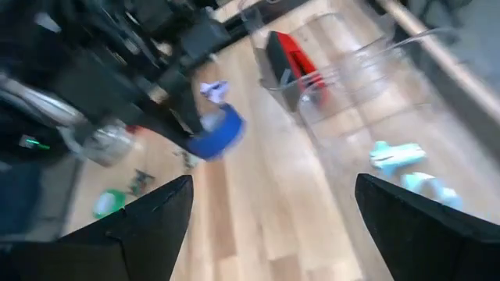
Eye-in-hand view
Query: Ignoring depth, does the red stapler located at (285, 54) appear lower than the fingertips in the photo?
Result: no
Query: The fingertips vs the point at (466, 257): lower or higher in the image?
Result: higher
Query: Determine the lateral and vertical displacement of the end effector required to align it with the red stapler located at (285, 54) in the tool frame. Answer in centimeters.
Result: 3.9 cm to the right, 4.5 cm up
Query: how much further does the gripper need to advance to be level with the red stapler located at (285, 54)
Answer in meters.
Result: approximately 0.327 m
